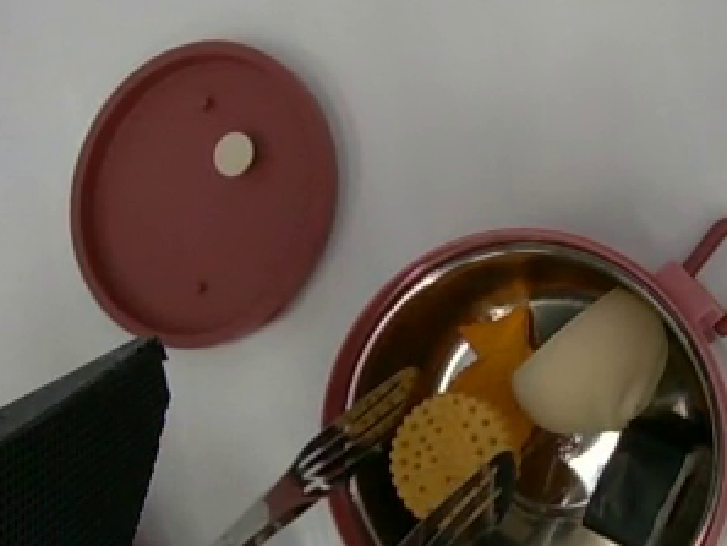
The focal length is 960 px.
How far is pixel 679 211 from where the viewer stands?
0.367 m

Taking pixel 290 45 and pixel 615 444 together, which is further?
pixel 290 45

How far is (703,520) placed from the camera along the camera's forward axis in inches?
11.82

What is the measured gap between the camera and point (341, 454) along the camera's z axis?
34.3 cm

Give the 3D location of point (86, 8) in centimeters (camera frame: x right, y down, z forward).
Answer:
(-14.4, -14.0, 51.5)

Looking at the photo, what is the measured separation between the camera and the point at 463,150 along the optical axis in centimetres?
41.1

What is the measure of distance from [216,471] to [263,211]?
0.119 meters

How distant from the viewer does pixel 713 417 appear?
0.987 feet

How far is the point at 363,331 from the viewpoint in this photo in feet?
1.160

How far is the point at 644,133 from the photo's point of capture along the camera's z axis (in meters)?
0.377

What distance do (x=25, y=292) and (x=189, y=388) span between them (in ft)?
0.371

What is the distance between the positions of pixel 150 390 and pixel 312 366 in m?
0.285

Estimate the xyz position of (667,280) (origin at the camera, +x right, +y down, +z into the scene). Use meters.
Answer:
(0.101, 0.002, 0.310)

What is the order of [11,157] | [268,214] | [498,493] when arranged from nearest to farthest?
[498,493], [268,214], [11,157]

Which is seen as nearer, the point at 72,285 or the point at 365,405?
the point at 365,405

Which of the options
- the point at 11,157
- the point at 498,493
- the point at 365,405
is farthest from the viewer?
the point at 11,157

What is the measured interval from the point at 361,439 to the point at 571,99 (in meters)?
0.164

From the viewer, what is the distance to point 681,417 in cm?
32.7

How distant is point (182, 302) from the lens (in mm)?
462

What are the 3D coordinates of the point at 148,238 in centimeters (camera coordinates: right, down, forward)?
(-10.2, -1.7, 47.5)

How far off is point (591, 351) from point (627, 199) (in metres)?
0.084

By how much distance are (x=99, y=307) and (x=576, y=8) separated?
0.270m

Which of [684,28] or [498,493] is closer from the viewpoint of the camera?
[498,493]
